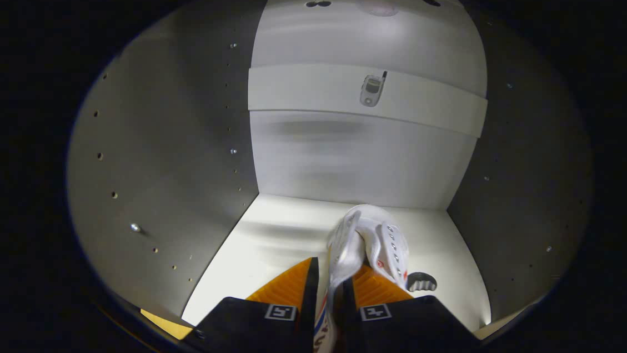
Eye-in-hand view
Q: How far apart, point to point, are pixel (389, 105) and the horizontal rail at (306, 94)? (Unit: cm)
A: roughly 9.7 centimeters
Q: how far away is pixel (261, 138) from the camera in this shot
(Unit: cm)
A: roughly 23.3 centimeters
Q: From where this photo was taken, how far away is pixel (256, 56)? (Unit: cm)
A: roughly 17.4 centimeters
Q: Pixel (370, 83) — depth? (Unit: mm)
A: roughly 174 millimeters
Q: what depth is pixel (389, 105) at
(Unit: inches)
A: roughly 7.2 inches
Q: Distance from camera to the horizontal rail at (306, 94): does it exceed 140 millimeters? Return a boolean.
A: true
